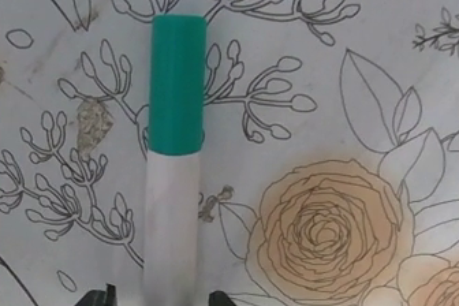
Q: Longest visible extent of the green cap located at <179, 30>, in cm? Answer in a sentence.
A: The overall length of the green cap located at <179, 30> works out to 3.0 cm.
